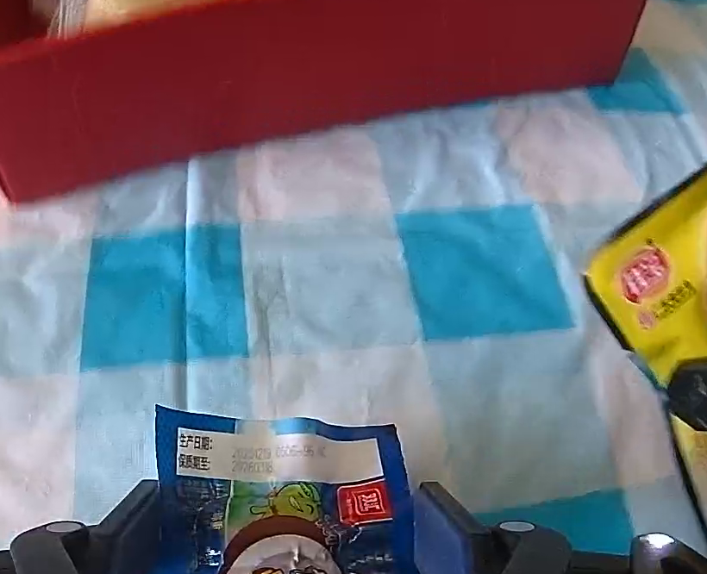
Q1. How far is the surface at (4,264) from me, looking through this camera?
A1. 209 mm

Q2. Compare the open red box located at (297,96) with the blue-and-white checked cloth located at (37,284): which one is closer to the camera?
A2. the blue-and-white checked cloth

Q3. How far does the blue snack packet located at (280,544) lie from the point of view of this shot?
A3. 132 mm

Q4. Tell me: the surface at (545,322) or the surface at (9,505), which is nearer the camera?
A4. the surface at (9,505)

